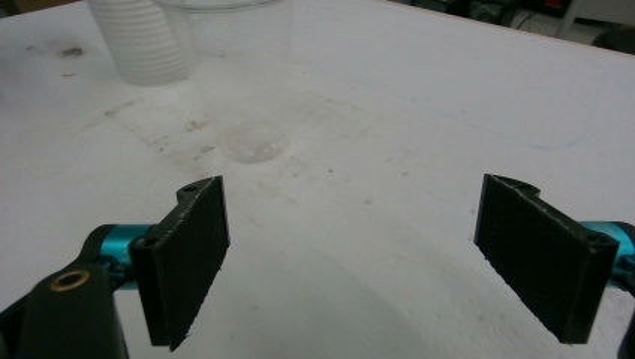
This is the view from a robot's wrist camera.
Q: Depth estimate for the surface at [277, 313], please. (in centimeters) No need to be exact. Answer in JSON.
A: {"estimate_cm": 14}
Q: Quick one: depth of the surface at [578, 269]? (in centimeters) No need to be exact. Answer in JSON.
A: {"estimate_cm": 6}
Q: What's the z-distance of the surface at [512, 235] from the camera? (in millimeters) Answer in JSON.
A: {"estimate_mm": 82}
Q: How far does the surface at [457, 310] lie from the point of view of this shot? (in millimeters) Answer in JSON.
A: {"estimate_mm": 135}
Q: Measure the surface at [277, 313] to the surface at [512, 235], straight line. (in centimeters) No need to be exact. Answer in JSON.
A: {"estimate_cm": 9}
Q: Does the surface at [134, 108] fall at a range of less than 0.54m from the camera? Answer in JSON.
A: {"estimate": true}
